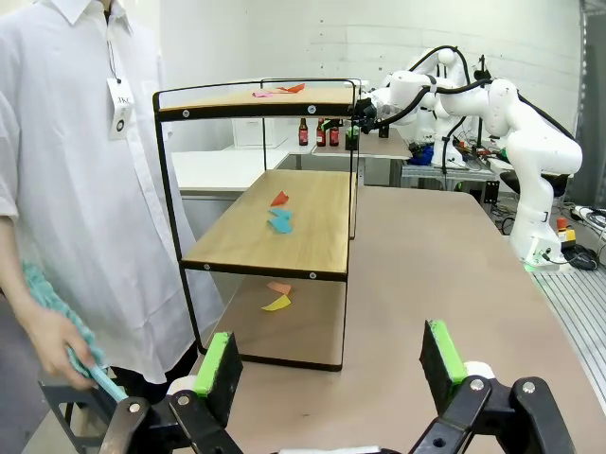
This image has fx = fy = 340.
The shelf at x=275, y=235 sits 45 centimetres from the camera.
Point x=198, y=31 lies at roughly 193 centimetres from the camera.
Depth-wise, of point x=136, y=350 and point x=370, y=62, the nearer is point x=136, y=350.
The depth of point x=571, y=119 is 280 centimetres.
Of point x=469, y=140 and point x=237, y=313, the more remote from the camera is point x=469, y=140.
